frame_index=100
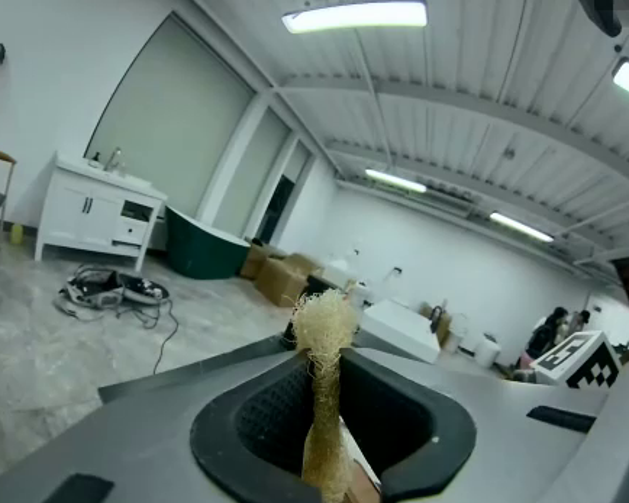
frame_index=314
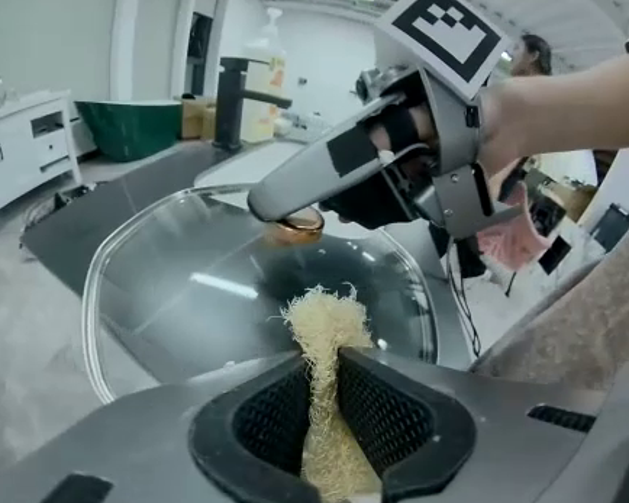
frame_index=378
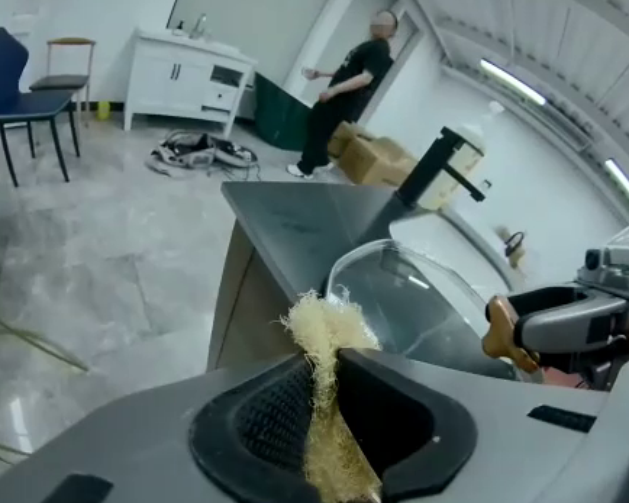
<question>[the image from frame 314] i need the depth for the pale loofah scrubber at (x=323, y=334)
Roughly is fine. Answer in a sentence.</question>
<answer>The pale loofah scrubber at (x=323, y=334) sits 0.1 m from the camera.</answer>
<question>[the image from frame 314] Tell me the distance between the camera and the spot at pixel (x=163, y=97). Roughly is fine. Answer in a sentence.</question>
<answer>By my estimate, the spot at pixel (x=163, y=97) is 2.4 m from the camera.</answer>
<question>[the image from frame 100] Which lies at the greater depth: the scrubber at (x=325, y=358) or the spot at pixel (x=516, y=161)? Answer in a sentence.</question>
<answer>Given the scrubber at (x=325, y=358) and the spot at pixel (x=516, y=161), the farther one from the lens is the spot at pixel (x=516, y=161).</answer>
